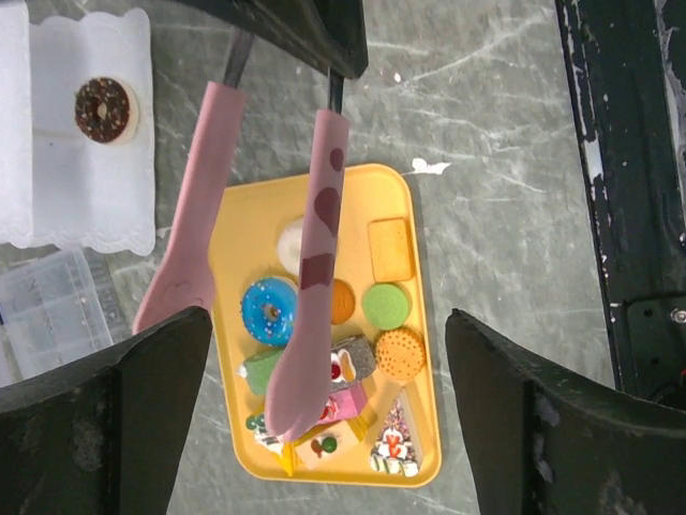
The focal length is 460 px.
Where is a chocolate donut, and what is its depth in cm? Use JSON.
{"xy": [106, 102], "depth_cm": 46.5}
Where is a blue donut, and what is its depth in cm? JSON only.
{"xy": [270, 297], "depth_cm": 44.1}
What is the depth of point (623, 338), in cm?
38.0
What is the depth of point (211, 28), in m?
0.456
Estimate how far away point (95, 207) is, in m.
0.521
